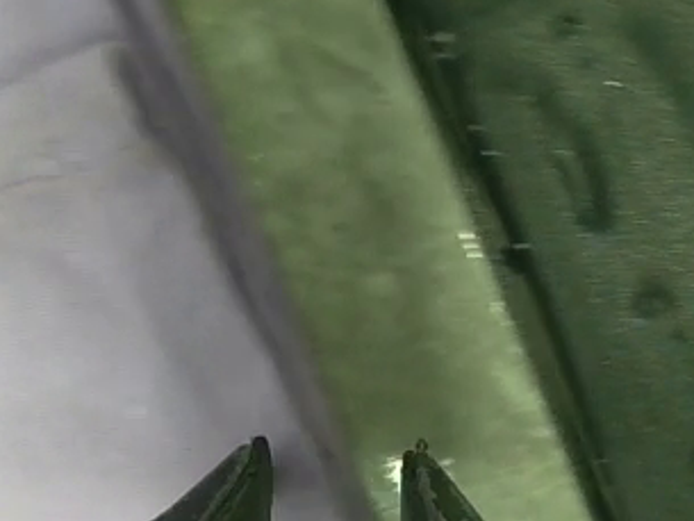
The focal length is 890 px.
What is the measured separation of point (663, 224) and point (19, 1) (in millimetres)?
106

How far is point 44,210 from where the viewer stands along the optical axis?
5.97 inches

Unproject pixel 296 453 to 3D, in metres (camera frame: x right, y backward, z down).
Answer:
(-0.009, -0.158, 0.035)

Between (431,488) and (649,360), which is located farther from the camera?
(649,360)

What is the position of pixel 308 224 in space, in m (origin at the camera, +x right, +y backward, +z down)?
(-0.006, -0.147, -0.006)

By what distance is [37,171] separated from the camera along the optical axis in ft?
0.492

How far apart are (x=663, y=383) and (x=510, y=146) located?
47mm

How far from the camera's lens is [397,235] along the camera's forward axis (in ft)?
0.479

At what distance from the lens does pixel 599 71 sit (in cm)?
13.4

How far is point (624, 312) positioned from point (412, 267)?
3.5 centimetres

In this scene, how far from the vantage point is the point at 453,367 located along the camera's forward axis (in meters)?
0.151

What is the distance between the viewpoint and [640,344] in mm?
145

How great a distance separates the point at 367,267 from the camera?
148 millimetres

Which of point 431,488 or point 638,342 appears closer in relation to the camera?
point 431,488

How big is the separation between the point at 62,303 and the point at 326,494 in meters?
0.058

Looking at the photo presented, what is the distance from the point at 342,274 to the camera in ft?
0.488

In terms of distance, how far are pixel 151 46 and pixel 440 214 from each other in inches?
2.05

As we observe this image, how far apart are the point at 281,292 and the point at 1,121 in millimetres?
53

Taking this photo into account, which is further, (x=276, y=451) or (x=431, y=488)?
(x=276, y=451)

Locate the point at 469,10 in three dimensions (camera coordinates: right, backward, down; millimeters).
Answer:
(18, -135, -36)

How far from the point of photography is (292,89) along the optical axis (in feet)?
0.466
